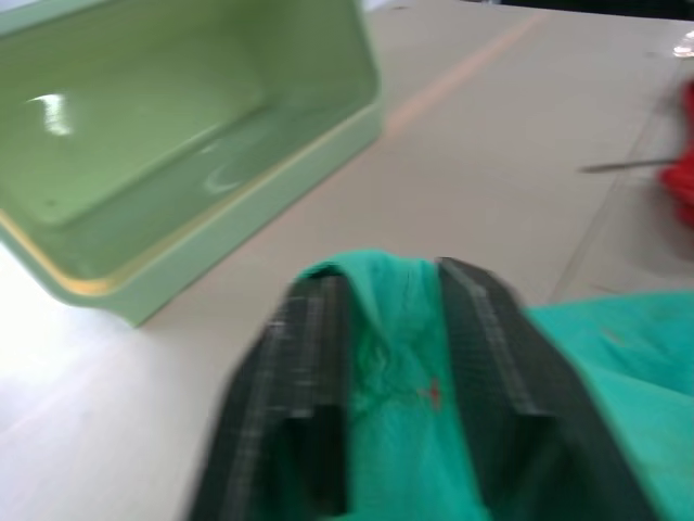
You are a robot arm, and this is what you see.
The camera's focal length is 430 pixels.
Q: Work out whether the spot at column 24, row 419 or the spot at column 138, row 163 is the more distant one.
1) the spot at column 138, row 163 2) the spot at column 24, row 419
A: 1
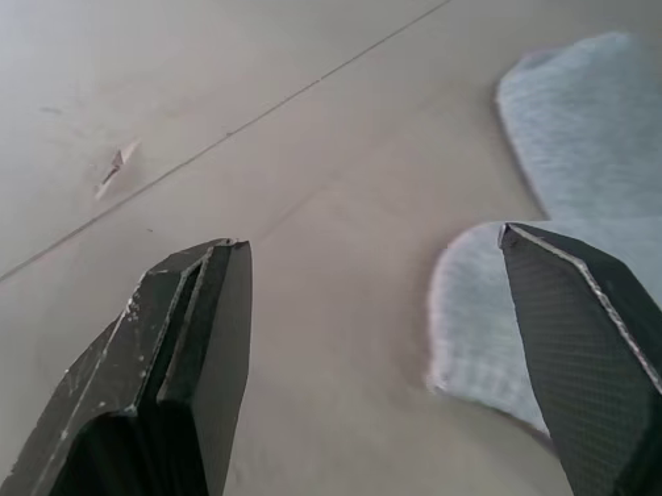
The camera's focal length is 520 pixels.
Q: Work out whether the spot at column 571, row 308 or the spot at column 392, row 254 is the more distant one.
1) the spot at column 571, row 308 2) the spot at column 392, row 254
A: 2
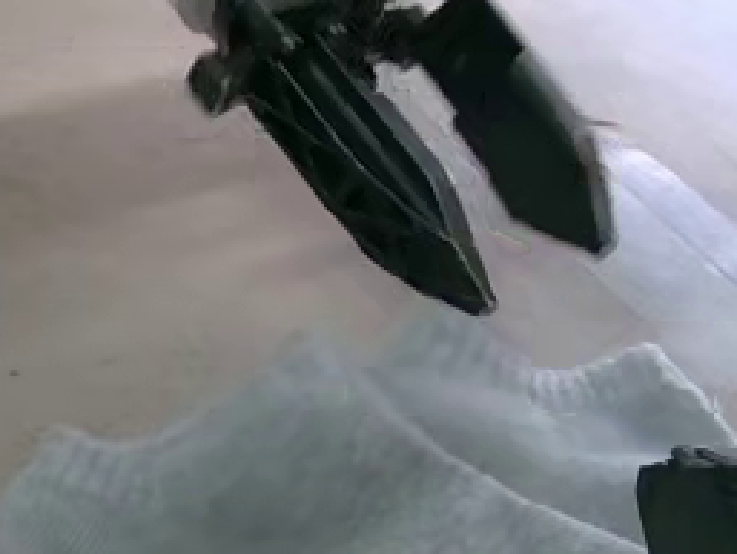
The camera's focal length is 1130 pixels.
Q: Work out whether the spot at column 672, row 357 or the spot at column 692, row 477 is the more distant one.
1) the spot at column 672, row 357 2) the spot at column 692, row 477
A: 1
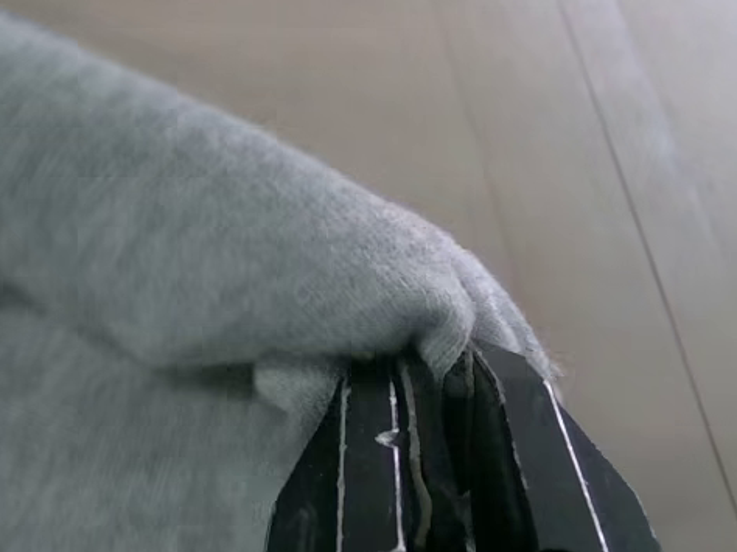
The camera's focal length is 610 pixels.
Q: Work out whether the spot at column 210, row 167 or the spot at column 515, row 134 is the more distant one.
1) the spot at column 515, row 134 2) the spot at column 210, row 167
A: 1
